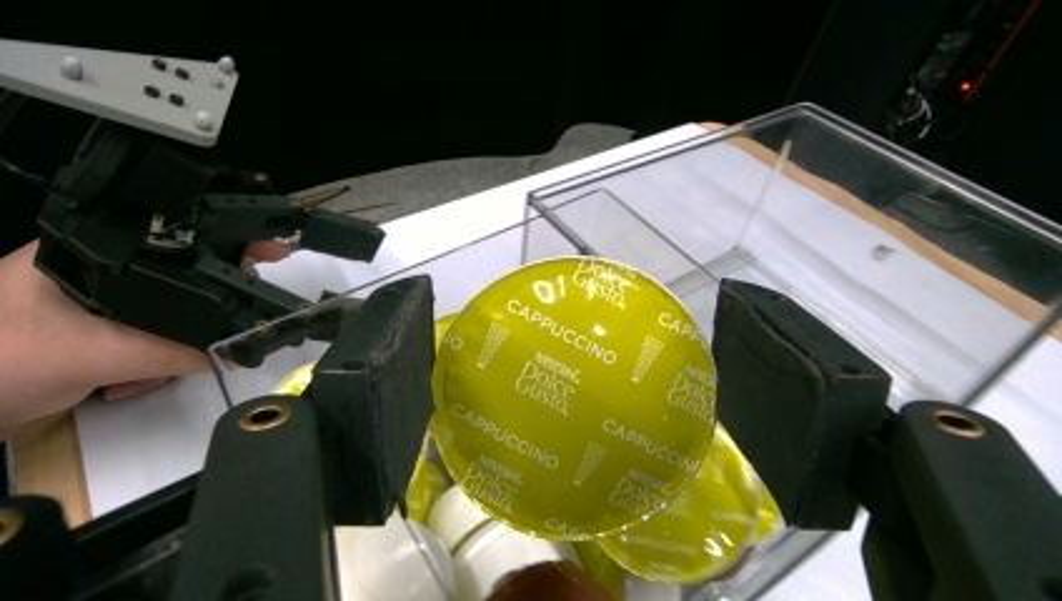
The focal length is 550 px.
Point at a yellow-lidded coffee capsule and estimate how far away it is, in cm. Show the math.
Location: (572, 376)
Edge pixels: (573, 259), (573, 539)
Apparent size = 539 − 259 = 280 px
Actual size ≈ 4.6 cm
Depth = focal length × actual size / apparent size = 550 × 4.6 / 280 = 9.0 cm
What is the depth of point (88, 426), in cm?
25.9
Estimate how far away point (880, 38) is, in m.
1.229
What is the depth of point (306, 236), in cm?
26.2
